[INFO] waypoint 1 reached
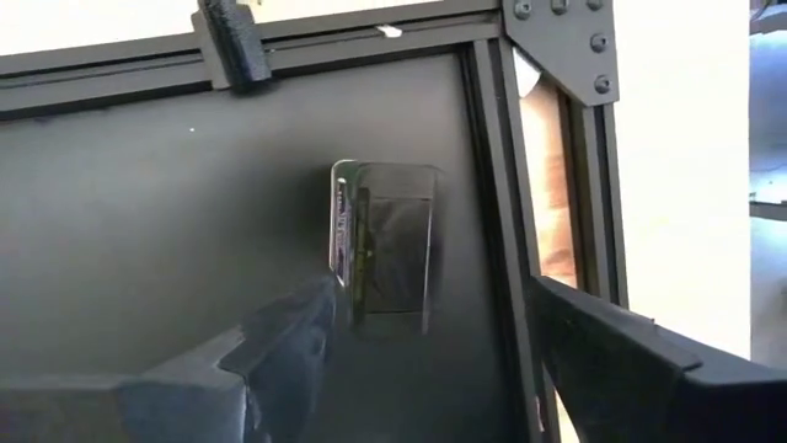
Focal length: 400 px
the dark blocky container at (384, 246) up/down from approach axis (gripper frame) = 0.005 metres up
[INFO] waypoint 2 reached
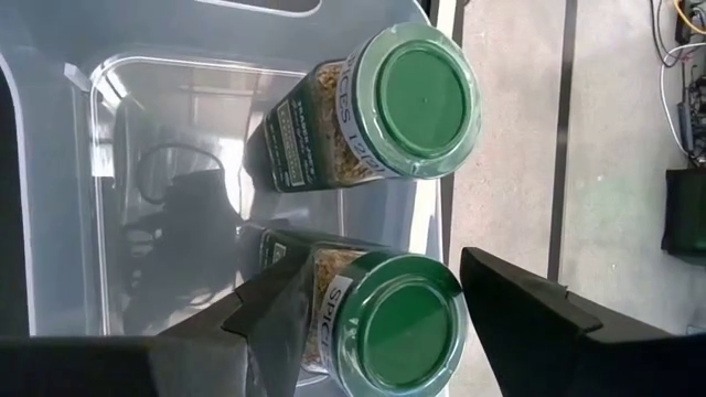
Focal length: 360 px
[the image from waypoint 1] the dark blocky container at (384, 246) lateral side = Left
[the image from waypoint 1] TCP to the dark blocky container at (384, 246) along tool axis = 0.021 metres
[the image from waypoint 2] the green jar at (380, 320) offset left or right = 0.005 metres left
